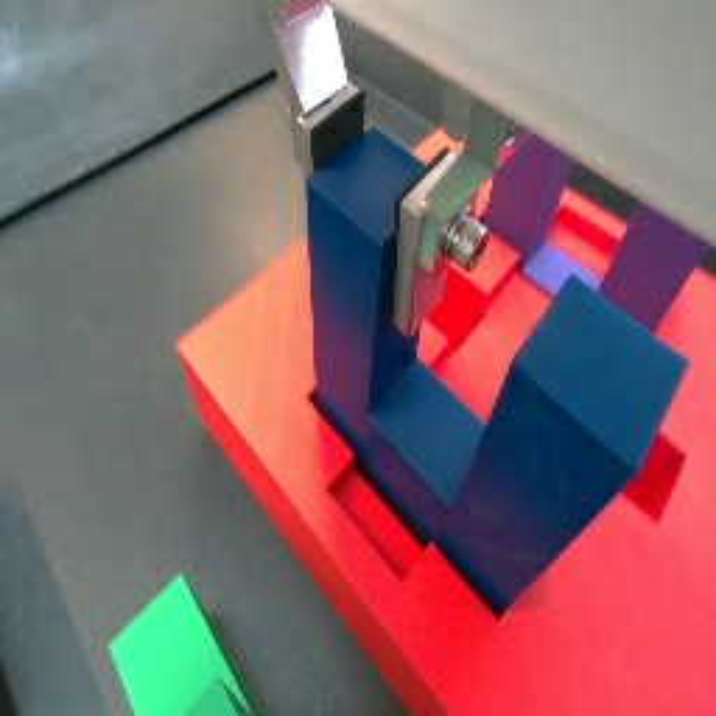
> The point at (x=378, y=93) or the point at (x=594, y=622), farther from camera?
point at (x=378, y=93)
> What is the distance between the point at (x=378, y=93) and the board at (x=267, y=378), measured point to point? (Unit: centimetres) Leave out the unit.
32
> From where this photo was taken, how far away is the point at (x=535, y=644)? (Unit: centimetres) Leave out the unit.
15
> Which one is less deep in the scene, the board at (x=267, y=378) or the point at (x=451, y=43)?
point at (x=451, y=43)
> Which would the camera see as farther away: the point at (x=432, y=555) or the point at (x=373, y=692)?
point at (x=373, y=692)
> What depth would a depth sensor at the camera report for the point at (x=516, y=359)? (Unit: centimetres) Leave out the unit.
11
